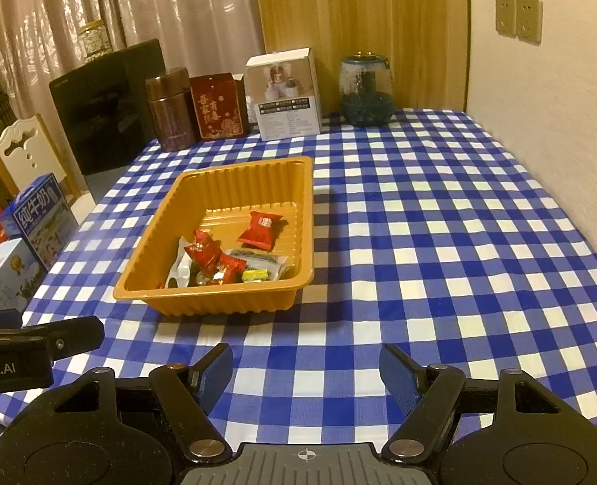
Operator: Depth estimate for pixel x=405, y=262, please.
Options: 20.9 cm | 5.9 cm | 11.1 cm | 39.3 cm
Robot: 39.3 cm
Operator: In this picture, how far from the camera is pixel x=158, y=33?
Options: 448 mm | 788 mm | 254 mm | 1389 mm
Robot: 1389 mm
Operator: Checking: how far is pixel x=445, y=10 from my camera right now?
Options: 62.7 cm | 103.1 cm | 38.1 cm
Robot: 62.7 cm
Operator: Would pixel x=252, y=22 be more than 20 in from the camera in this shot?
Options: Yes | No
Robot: Yes
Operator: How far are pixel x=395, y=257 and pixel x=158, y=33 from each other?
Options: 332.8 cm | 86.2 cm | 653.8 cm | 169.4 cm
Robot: 169.4 cm
